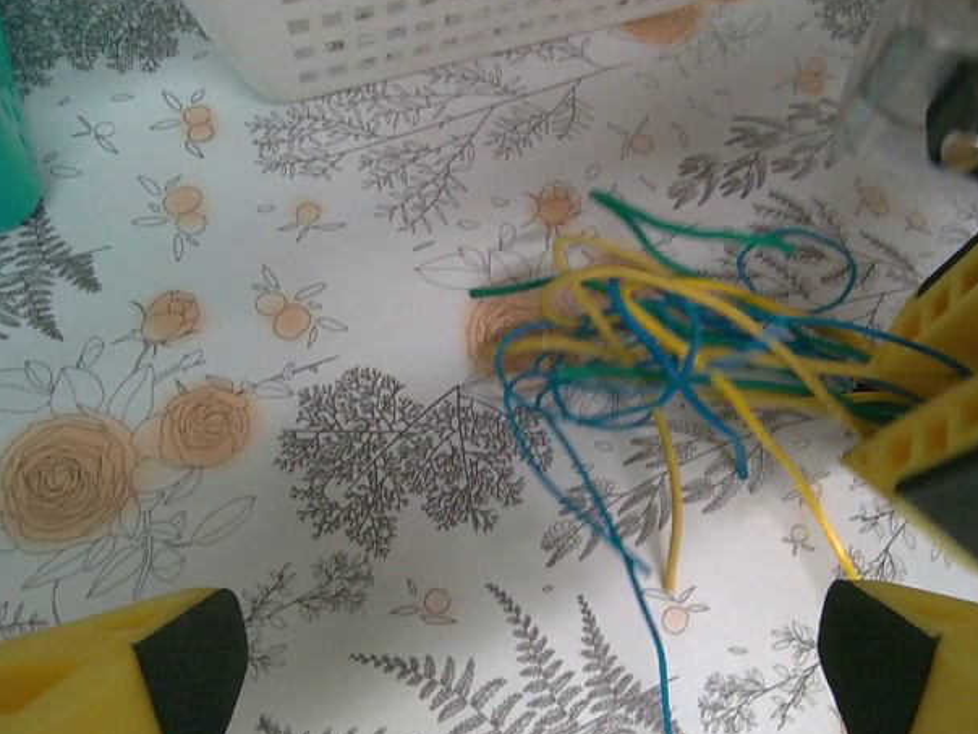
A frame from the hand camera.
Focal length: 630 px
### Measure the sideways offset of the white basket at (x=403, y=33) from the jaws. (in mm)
43 millimeters to the left, more or less.

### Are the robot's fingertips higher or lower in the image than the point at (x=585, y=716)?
In the image, the robot's fingertips appear higher than the point at (x=585, y=716).

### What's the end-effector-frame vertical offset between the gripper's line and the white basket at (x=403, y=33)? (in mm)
85 millimeters up.

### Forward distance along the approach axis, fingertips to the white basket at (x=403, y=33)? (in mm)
I'd say 174 millimeters.

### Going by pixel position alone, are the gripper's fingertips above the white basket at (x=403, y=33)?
No.

